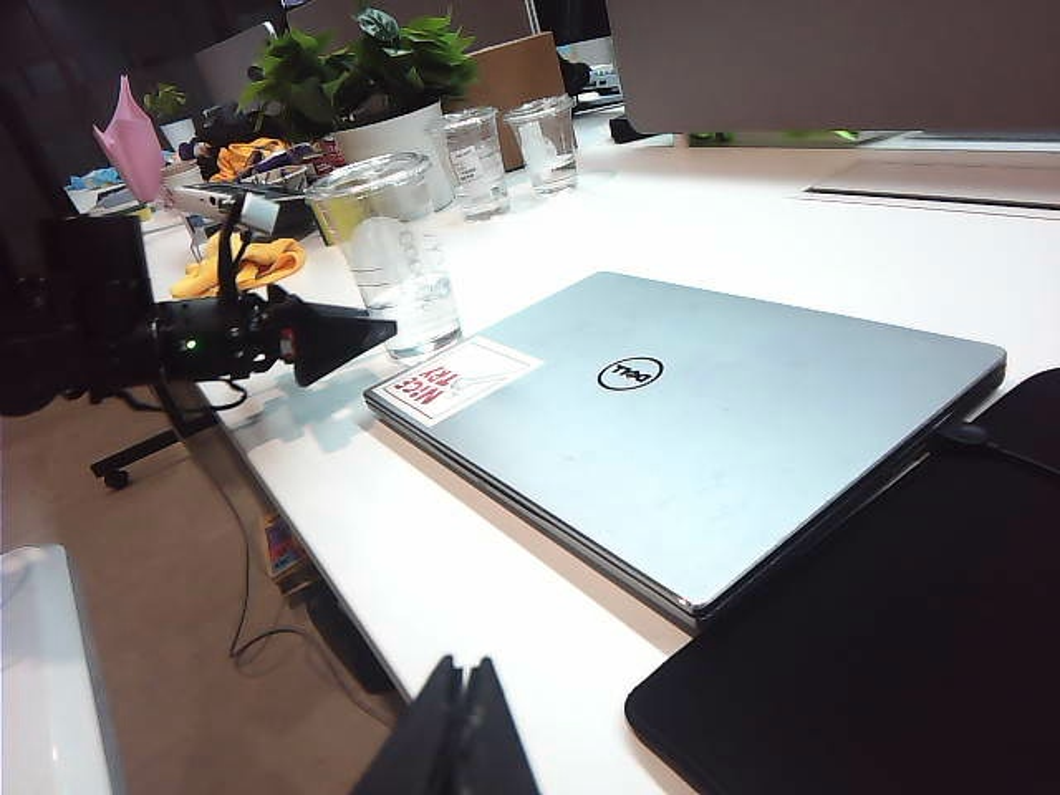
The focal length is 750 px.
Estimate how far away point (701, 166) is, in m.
0.912
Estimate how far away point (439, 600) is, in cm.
34.7
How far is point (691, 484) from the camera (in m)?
0.344
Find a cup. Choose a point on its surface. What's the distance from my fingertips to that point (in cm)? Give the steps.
Where the fingertips would meet: at (469, 688), depth ≈ 9.6 cm
Cup: at (542, 125), depth ≈ 93.5 cm
Ahead = object depth − fingertip depth = 93.5 − 9.6 = 83.9 cm
Right of the fingertips ≈ 1.3 cm
Down from the fingertips ≈ -37.2 cm
Total distance = √(ahead² + right² + down²) = √(83.9² + 1.3² + (-37.2)²) = 91.8 cm
